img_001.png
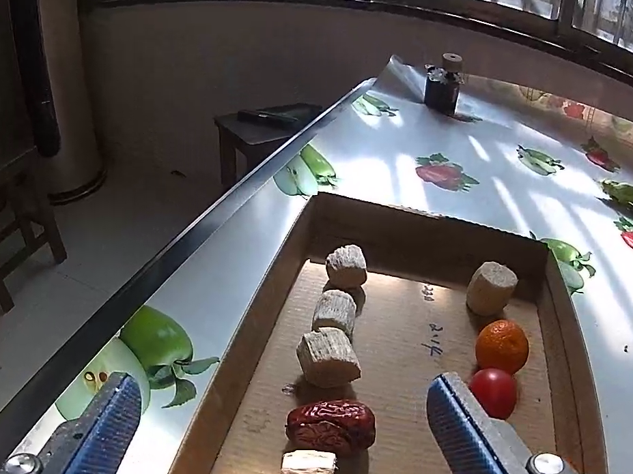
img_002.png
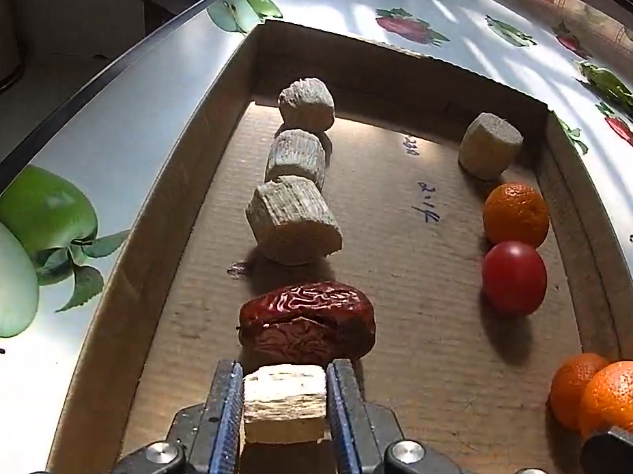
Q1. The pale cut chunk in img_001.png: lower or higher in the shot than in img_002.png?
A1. lower

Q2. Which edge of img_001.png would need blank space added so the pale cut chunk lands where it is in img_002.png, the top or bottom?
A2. bottom

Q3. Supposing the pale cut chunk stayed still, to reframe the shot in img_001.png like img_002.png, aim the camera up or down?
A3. down

